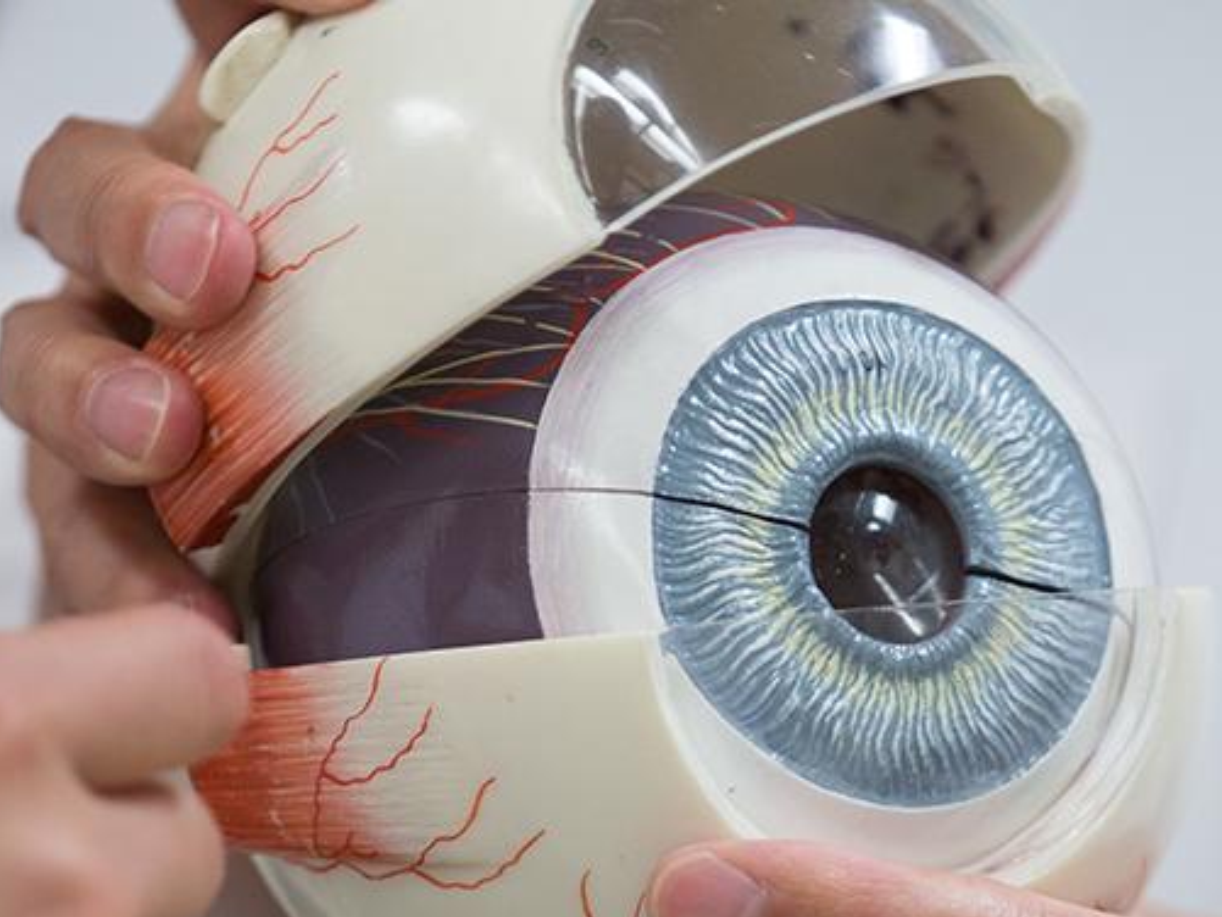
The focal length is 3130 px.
**Question:** Looking at the picture, what's the actual width of the blue iris?
[a] 2.2 in
[b] 1.2 in
[c] 4.1 in
**Answer:** a

**Question:** please estimate depth for the large eye model @ column 696, row 630
[a] 14.7 in
[b] 65.2 in
[c] 31.0 in
[d] 137.1 in
**Answer:** a

**Question:** How far is the blue iris @ column 789, row 618 located from the large eye model @ column 696, row 630, in inches?
**Answer:** 0.5 in.

**Question:** How far does the camera sit from the eye model base?
[a] 25.0 in
[b] 14.7 in
[c] 8.7 in
[d] 5.1 in
**Answer:** b

